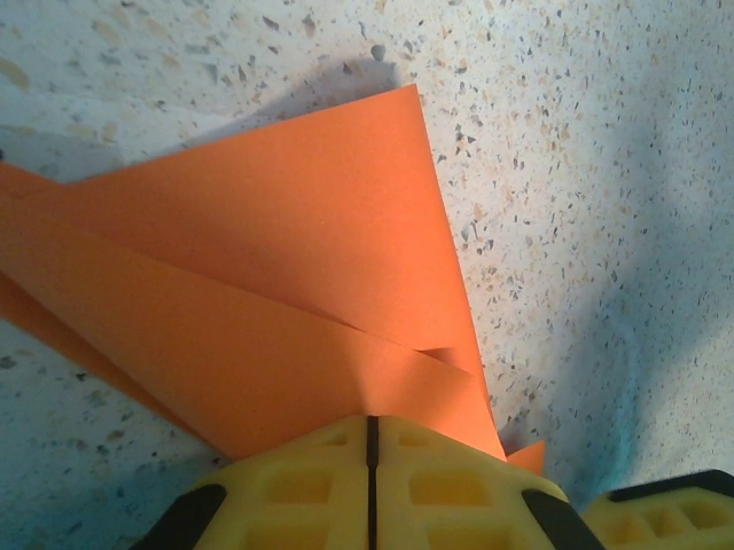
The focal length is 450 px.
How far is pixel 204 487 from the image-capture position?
63mm

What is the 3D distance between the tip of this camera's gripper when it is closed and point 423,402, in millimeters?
15

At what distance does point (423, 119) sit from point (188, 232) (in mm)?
54

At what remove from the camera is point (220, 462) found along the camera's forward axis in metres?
0.077

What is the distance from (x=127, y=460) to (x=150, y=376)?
1.4 centimetres

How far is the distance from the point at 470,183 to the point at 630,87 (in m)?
0.090

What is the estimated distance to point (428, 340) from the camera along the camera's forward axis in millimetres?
101

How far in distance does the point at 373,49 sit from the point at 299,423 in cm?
7.3

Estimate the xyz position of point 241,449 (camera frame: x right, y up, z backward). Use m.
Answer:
(-0.022, -0.030, -0.077)

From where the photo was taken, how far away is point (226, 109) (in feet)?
0.232

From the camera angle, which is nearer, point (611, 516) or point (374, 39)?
point (374, 39)

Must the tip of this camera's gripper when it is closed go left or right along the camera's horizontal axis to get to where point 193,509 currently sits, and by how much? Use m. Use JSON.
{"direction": "left", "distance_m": 0.024}

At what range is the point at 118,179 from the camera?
0.062 m

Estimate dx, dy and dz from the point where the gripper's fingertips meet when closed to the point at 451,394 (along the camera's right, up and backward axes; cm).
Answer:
(1.9, 0.5, -1.3)

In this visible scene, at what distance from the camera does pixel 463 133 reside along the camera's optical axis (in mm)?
104

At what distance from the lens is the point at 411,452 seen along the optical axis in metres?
0.073

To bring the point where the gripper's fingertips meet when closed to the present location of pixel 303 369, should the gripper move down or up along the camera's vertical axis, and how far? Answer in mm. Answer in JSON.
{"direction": "up", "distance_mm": 17}

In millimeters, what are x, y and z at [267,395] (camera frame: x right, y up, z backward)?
(-17, -21, -78)

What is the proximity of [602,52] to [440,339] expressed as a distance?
0.108 m

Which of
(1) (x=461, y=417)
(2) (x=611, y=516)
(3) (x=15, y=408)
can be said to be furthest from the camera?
(2) (x=611, y=516)

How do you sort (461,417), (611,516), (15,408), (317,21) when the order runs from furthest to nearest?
1. (611,516)
2. (461,417)
3. (317,21)
4. (15,408)

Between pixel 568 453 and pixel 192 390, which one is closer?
pixel 192 390

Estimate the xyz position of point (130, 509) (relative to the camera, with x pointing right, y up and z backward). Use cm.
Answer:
(-3.7, -3.6, -6.8)

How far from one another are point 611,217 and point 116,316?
6.03 inches

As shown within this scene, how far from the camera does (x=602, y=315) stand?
15.8 centimetres

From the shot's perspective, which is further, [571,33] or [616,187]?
[616,187]

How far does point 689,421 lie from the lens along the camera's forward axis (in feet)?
0.761
